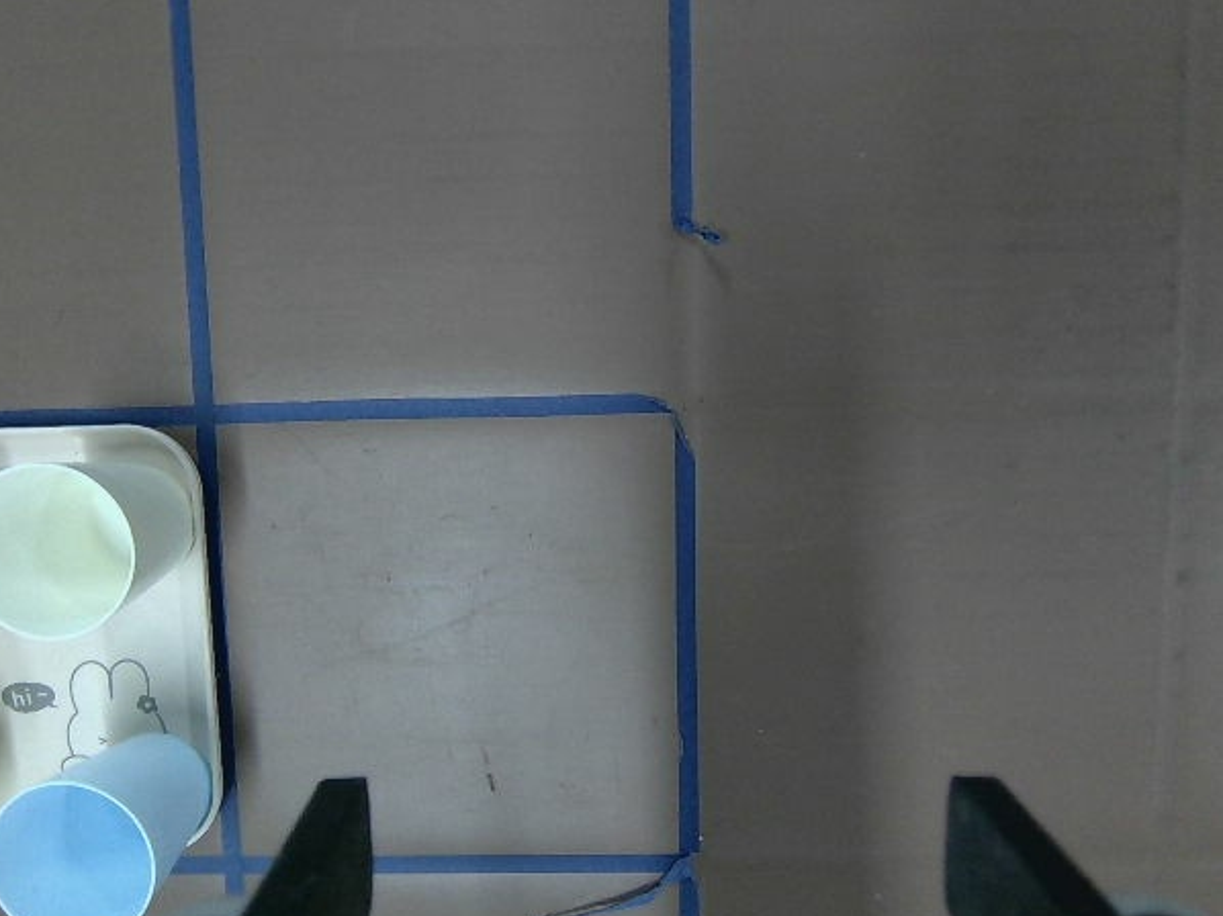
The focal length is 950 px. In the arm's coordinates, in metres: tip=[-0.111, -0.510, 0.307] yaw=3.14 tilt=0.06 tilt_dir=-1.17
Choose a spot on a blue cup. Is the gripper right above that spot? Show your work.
Blue cup: at (82, 849)
Spot straight below the gripper: (640, 534)
Error right in the image: about -0.277 m
Error up in the image: about -0.147 m
Image right, in the arm's axes = (cos(yaw), sin(yaw)) = (cos(3.14), sin(3.14)) = (-1.000, 0.002)
Image up, in the arm's axes = (-sin(yaw), cos(yaw)) = (-0.002, -1.000)
Move = error right * image right + error up * image up = -0.277 * (-1.000, 0.002) + (-0.147) * (-0.002, -1.000) = (0.277, 0.146) m
New position = tip + move = (-0.111, -0.510) + (0.277, 0.146) = (0.166, -0.364) m
Length of the move = sqrt(0.277^2 + 0.146^2) = 0.313 m
Lined up (within 0.02 m)? 0.313 >= 0.02, so no
